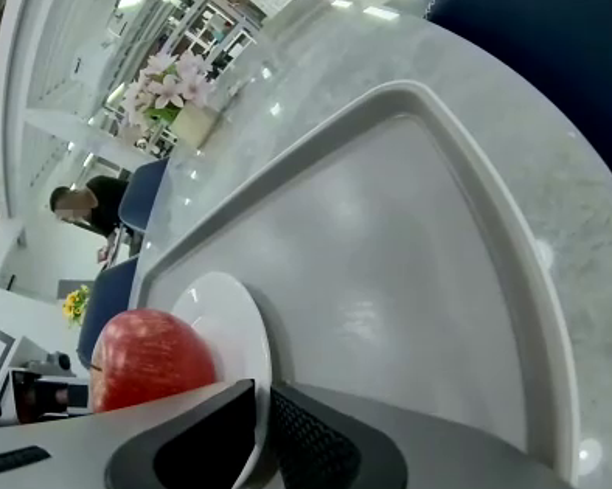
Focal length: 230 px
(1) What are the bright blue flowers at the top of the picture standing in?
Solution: They're pale pink, not blue, in a light-coloured pot.
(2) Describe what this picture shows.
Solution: A gripper is held over a pale tray on a shiny grey tabletop, near a red apple and a white plate, with flowers and a seated person in the background.
(3) Which of the apple @ (153,354) and the surface at (84,238) is the camera farther from?
Solution: surface at (84,238)
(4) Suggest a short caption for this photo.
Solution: Gripper beside an apple and tray
(5) What is the depth value of the surface at (393,332) (inches)?
Solution: 3.5
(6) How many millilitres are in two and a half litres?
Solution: 2,500 millilitres
